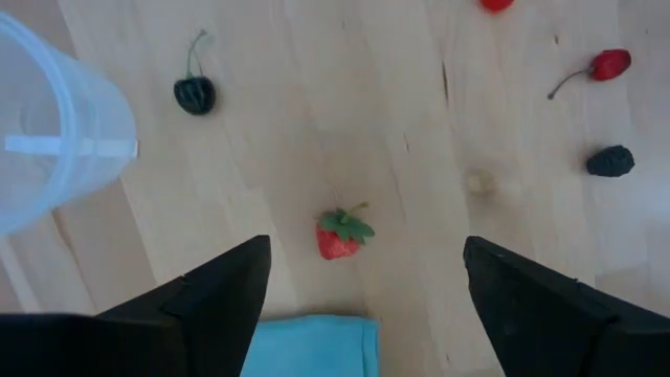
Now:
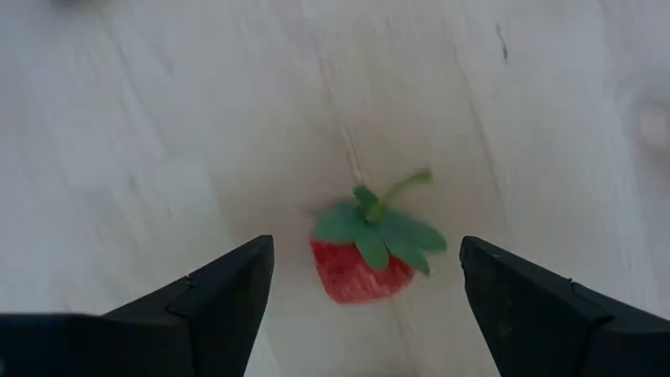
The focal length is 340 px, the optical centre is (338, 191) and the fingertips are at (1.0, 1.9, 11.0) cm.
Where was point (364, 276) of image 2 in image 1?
[339, 247]
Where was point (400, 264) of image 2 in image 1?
[354, 241]
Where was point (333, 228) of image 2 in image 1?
[326, 225]
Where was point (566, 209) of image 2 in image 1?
[433, 219]
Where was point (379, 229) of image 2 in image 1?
[347, 226]
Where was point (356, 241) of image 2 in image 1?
[336, 231]
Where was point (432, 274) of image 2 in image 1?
[370, 246]
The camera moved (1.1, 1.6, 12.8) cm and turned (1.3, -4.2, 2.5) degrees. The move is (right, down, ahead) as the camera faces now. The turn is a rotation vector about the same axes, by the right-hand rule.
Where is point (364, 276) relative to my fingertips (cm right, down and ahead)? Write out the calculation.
Match in image 1: (339, 247)
Lens distortion: small, but the shift is too small to rely on once the turn is undone
Estimated depth ≈ 9.7 cm
Right of the camera = (x - centre x) · depth / focal length = (364 - 338) · 9.7 / 340 = 0.7 cm
Down from the camera = (y - centre y) · depth / focal length = (276 - 191) · 9.7 / 340 = 2.4 cm
From the fingertips = (right, down, depth) - fingertips = (0.7, 2.4, 9.7) - (1.0, 1.9, 11.0) = (-0.3, 0.5, -1.3) cm
If I closed now, would that point be between the fingertips? yes
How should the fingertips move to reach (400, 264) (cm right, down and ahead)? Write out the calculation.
Match in image 1: (354, 241)
Lens distortion: small
With the camera's turn undone = (354, 241) rotated by (-1.3, 4.2, -2.5) degrees = (382, 248)
Parallax in x = 382 - 400 = -18 px
Pixels from centre = 382 - 338 = 44 px
Depth = (focal length · move right - pixels from centre · move ahead) / parallax = (340 · 1.1 - 44 · 12.8) / (-18) = (374 - 563.2) / (-18) = -189.2 / (-18) = 10.5 cm
Right of the camera = (x - centre x) · depth / focal length = (400 - 338) · 10.5 / 340 = 1.9 cm
Down from the camera = (y - centre y) · depth / focal length = (264 - 191) · 10.5 / 340 = 2.3 cm
From the fingertips = (right, down, depth) - fingertips = (1.9, 2.3, 10.5) - (1.0, 1.9, 11.0) = (0.9, 0.4, -0.5) cm
If I closed now, would that point be between the fingertips? yes
